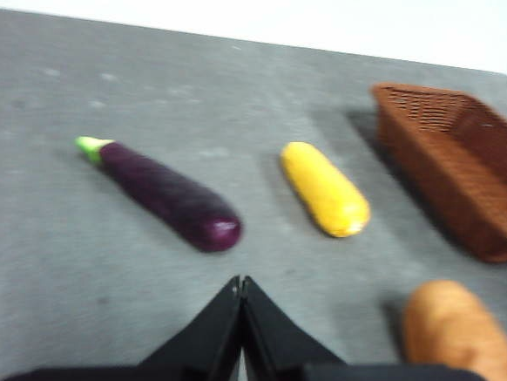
<question>Robot, how far forward along the approach axis is the eggplant @ (169, 195) from your fingertips in cm? Number only.</question>
<answer>18.8</answer>
<question>Tell me the gap between the fingertips and the potato @ (457, 336). (Unit: cm) Number only.</question>
<answer>18.3</answer>
<question>What lateral offset do the fingertips have to make up to be aligned with the eggplant @ (169, 195) in cm?</question>
<answer>left 5.8</answer>
